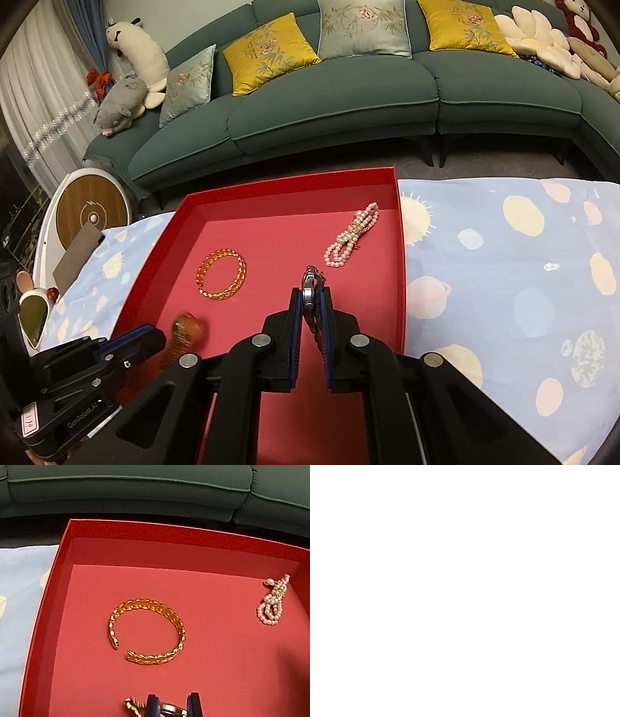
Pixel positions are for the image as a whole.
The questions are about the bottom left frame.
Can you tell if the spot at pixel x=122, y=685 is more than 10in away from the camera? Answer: no
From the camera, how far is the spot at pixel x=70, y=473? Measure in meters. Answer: about 0.658m
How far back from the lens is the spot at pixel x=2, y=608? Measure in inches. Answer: about 8.0in
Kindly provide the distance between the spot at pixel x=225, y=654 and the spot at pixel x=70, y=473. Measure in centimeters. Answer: about 64.7cm
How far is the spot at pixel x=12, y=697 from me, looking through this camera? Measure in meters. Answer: about 0.152m
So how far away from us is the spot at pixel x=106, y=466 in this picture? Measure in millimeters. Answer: about 669mm
